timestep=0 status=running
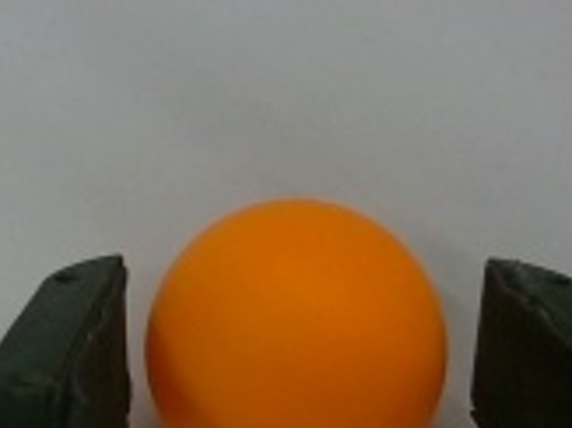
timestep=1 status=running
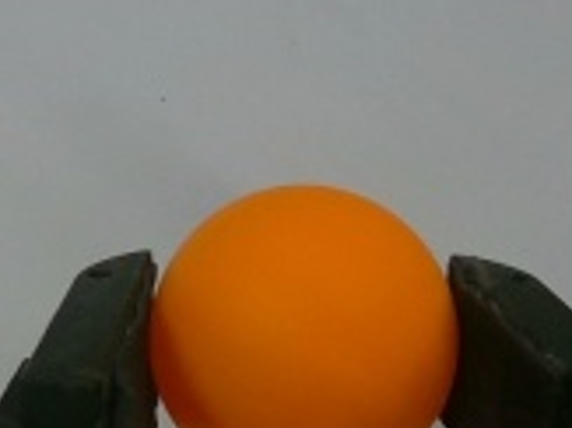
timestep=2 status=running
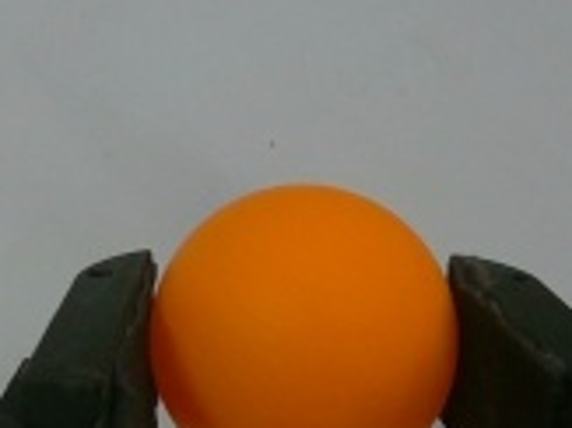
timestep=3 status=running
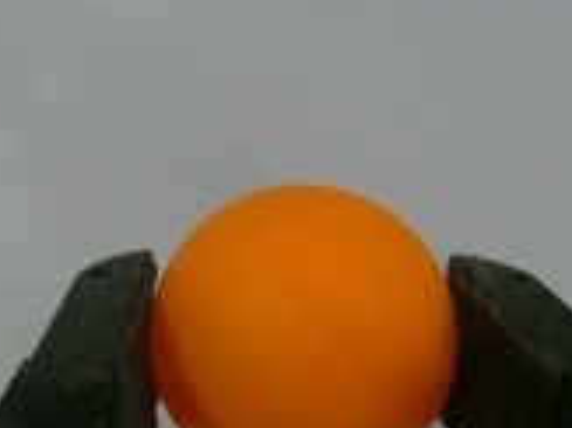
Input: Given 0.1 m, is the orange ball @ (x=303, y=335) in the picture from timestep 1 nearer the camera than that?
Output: yes
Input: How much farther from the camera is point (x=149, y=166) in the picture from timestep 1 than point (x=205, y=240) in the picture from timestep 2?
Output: 0.116 m
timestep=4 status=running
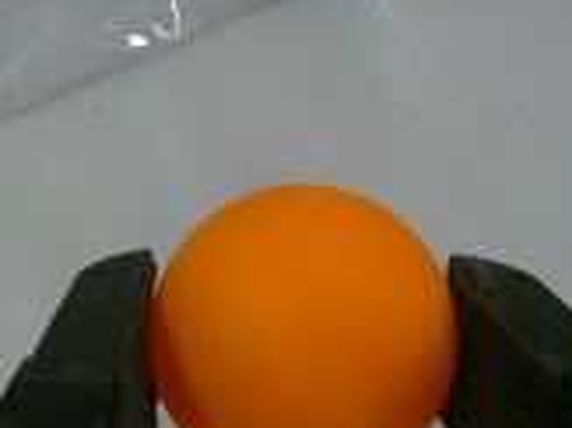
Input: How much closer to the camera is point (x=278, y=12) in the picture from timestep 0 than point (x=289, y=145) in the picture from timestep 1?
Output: 0.069 m
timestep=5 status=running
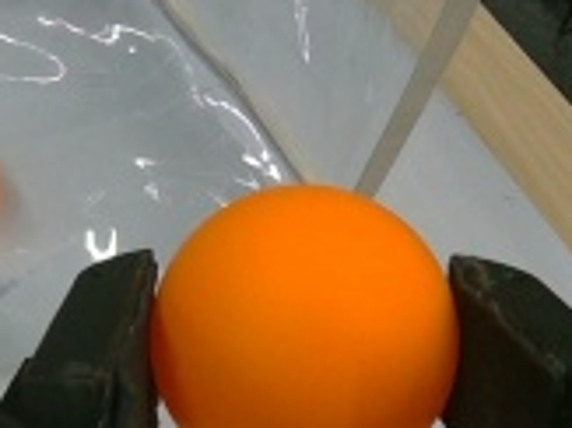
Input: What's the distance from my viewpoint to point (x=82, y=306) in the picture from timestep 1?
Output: 0.085 m
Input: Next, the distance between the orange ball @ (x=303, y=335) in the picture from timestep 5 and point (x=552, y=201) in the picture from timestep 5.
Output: 0.395 m
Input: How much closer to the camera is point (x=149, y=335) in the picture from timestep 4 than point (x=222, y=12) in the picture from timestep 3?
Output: 0.136 m
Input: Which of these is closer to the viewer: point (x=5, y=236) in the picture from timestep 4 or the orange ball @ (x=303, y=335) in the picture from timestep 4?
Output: the orange ball @ (x=303, y=335) in the picture from timestep 4
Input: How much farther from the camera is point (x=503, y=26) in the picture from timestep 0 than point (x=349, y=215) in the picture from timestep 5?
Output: 0.062 m
